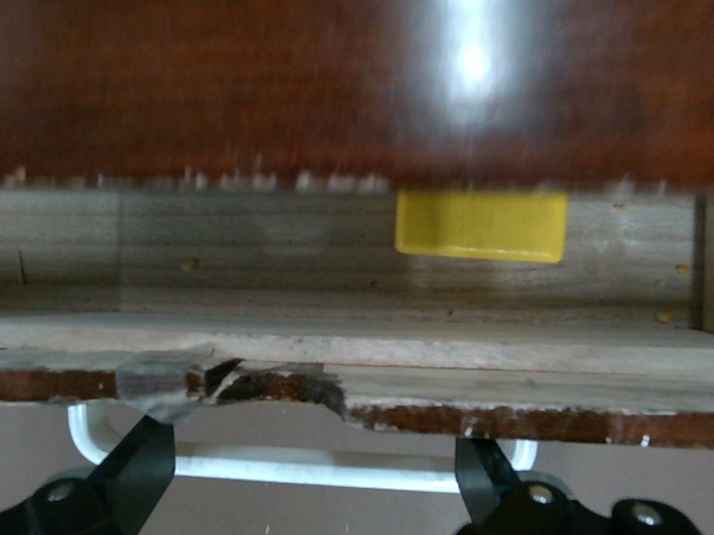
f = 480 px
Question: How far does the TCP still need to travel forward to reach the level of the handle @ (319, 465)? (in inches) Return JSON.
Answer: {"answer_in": 0.7}

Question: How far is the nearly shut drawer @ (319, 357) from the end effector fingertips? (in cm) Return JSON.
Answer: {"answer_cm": 5.9}

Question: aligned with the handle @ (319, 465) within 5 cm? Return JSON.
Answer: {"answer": true}

